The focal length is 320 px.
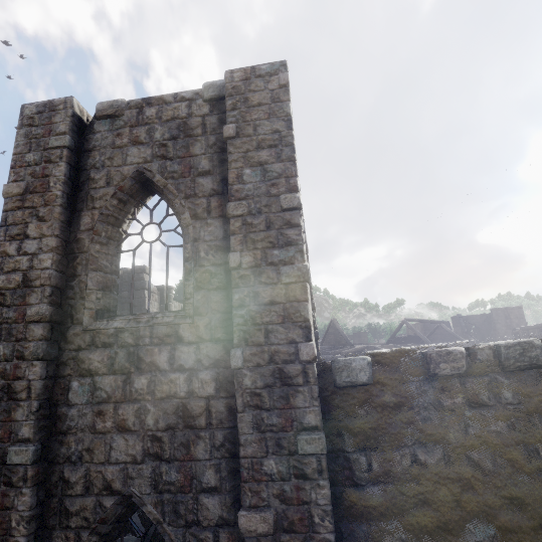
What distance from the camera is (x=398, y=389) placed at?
4.98 meters

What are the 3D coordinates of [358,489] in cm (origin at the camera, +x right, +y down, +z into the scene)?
(133, 332, 466)

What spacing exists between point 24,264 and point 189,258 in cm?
312

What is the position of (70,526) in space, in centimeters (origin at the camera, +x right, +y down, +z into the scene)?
(-322, 412, 494)

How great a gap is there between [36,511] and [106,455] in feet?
4.23

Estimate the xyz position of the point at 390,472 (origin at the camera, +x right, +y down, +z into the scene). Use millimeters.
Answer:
(1811, 3052, 4663)

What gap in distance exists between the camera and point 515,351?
16.0 feet

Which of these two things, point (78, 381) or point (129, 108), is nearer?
point (78, 381)

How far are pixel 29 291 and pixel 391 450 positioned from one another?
269 inches

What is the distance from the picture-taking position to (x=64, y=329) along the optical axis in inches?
236

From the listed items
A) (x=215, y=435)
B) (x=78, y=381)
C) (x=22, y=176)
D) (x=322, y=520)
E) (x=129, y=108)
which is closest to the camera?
(x=322, y=520)

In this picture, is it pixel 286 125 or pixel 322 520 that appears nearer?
pixel 322 520

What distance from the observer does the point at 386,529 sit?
4.47 meters

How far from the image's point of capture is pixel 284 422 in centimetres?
477

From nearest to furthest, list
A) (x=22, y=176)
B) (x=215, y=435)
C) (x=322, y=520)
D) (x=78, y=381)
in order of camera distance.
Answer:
1. (x=322, y=520)
2. (x=215, y=435)
3. (x=78, y=381)
4. (x=22, y=176)

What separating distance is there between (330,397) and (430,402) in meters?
1.55

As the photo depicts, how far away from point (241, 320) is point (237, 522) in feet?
10.2

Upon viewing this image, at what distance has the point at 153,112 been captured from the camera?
23.9 ft

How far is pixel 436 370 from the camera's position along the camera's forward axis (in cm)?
492

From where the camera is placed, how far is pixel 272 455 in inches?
183

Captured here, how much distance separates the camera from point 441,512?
4.43 meters

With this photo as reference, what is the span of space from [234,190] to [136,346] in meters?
3.35

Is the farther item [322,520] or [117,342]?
[117,342]
